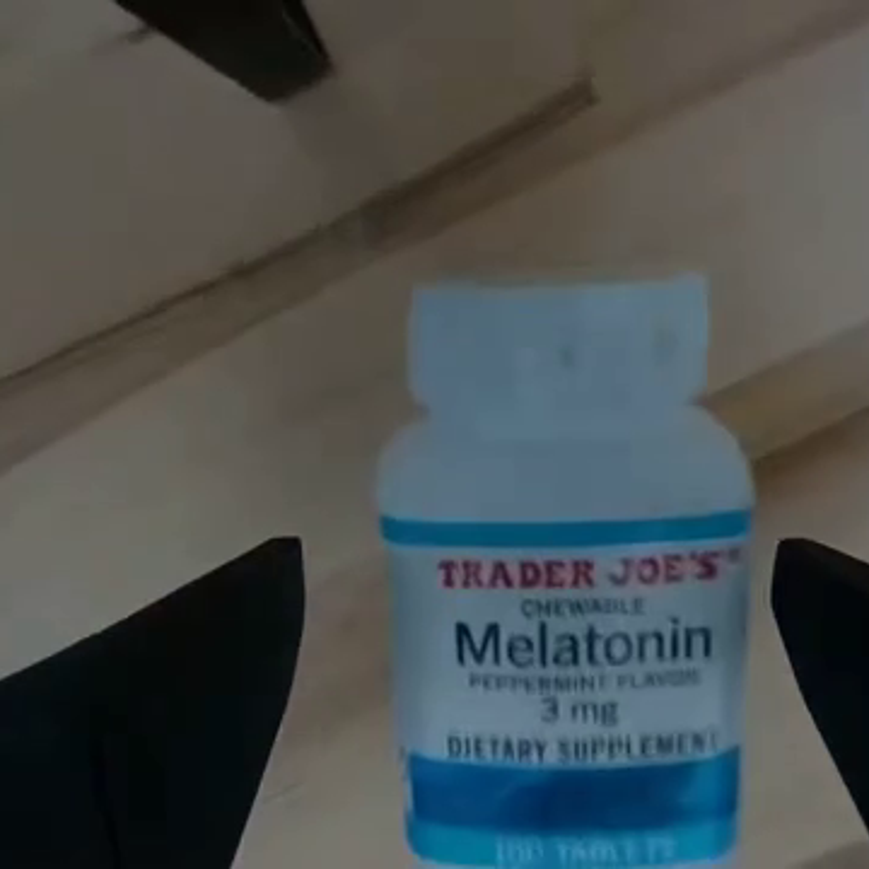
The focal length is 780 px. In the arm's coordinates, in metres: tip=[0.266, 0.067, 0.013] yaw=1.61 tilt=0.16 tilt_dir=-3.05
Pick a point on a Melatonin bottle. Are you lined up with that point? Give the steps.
Melatonin bottle: pixel (563, 568)
Going straight down, the gripper lands at: (553, 578)
Gap right in the picture ≈ -0.001 m
Gap up in the picture ≈ 0.007 m
Picture right, in the arm's axes = (cos(yaw), sin(yaw)) = (cos(1.61), sin(1.61)) = (-0.039, 0.999)
Picture up, in the arm's axes = (-sin(yaw), cos(yaw)) = (-0.999, -0.039)
Move = gap right · picture right + gap up · picture up = -0.001 · (-0.039, 0.999) + 0.007 · (-0.999, -0.039) = (-0.007, -0.001) m
New position = tip + move = (0.266, 0.067) + (-0.007, -0.001) = (0.259, 0.066) m
Distance to move = √((-0.007)² + (-0.001)²) = 0.007 m
Lined up (within 0.02 m)? 0.007 < 0.02, so yes
